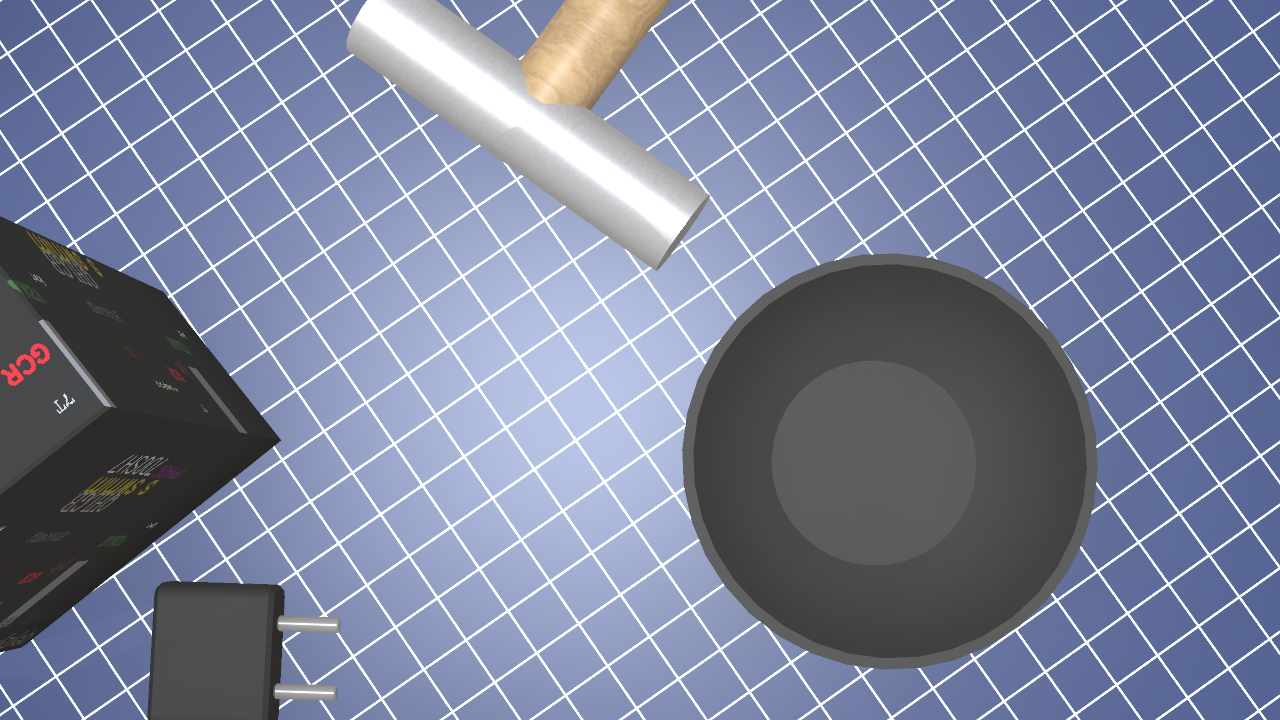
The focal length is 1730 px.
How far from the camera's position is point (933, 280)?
1.569 ft

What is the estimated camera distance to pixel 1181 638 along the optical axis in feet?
1.64

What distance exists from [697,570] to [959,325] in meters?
0.10

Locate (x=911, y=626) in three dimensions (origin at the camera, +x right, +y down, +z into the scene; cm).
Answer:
(7.5, 7.4, 48.0)

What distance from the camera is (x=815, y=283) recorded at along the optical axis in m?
0.48

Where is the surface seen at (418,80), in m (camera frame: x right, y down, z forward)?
(-0.063, -0.079, 0.491)

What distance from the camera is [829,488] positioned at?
0.50 meters

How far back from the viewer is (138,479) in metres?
0.41

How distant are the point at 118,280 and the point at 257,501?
8.4cm

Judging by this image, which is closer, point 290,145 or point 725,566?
point 725,566

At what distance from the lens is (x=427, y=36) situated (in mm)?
488

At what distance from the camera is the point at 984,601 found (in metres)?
0.48

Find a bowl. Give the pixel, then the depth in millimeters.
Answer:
(889, 461), 500 millimeters

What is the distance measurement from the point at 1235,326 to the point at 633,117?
18.7 centimetres

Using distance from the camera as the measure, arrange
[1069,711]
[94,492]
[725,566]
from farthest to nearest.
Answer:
[1069,711] → [725,566] → [94,492]

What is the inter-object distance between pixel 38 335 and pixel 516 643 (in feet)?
0.65

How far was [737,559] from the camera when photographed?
0.48 m

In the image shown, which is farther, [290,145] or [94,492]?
[290,145]
